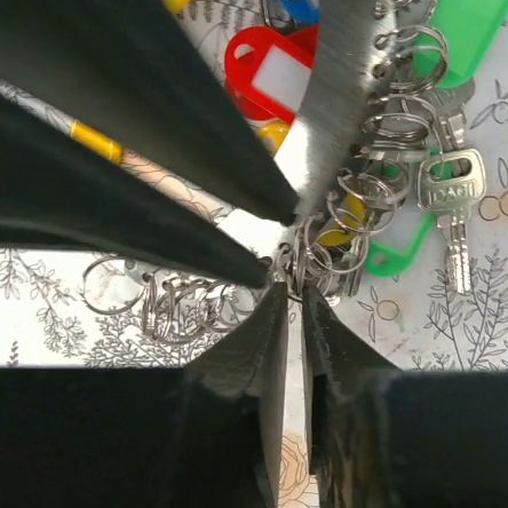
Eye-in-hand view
Input: If the camera image is displayed rotated a half-turn, which side, left or right, would the red tag at (x=271, y=78) be on relative to the small metal key at (x=449, y=198)?
Output: Right
Input: Which would survive longer if the image were gradually cropped from the right: the small metal key at (x=449, y=198) or the red tag at (x=271, y=78)?
Output: The red tag
Input: Turn the image a quarter turn anticlockwise: which of the small metal key at (x=449, y=198) or the red tag at (x=271, y=78) is then nearer the left-hand edge?
Output: The red tag
